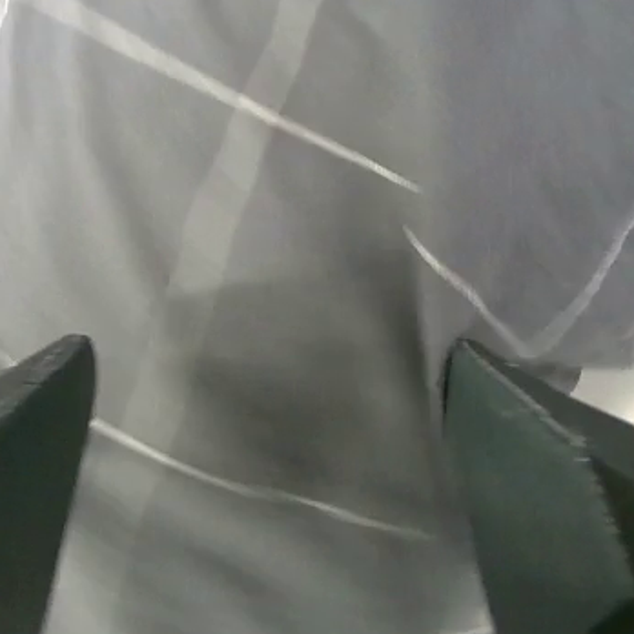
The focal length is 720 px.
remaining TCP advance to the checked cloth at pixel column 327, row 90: 47 mm.
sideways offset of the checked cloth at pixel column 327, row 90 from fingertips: Right by 16 mm.
